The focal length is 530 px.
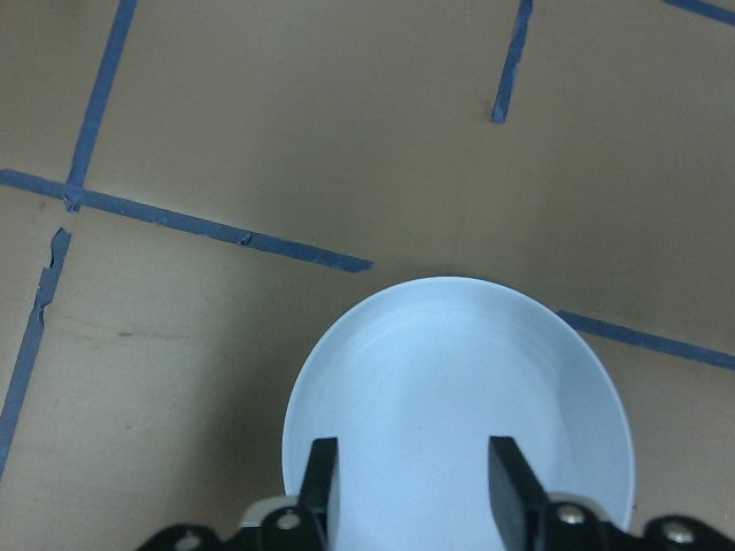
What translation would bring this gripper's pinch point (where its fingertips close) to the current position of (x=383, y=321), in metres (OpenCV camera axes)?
(-0.006, -0.030, 0.158)

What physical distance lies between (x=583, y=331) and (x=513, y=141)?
13.4 centimetres

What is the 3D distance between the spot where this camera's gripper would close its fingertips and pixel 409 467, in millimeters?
181

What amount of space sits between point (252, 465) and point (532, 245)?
8.88 inches

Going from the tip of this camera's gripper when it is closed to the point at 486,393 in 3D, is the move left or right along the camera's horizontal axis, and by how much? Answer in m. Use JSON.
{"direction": "right", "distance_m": 0.061}

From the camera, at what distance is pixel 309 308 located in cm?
33.1

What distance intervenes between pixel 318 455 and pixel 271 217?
0.21 meters

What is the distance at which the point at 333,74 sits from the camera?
339 mm

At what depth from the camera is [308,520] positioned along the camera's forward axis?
0.12m

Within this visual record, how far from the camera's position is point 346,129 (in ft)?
1.11

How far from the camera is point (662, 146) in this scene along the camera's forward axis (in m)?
0.36

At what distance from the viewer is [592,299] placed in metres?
0.35

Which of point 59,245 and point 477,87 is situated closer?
point 59,245

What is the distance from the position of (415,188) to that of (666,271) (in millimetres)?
181

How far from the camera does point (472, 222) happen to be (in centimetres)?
34.6

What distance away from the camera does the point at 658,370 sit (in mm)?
356

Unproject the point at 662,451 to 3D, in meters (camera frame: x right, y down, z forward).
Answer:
(0.193, 0.118, 0.353)

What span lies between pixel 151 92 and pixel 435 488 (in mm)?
302

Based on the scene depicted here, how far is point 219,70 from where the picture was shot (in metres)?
0.33

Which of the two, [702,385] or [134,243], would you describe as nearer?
[134,243]

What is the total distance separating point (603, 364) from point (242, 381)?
234 mm

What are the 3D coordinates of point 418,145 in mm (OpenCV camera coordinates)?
(30, -84, 344)

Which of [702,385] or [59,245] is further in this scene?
[702,385]

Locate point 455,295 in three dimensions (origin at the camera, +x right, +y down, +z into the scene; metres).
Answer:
(0.050, 0.013, 0.320)

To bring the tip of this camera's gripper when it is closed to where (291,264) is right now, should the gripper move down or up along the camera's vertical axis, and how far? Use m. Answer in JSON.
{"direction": "up", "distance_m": 0.065}
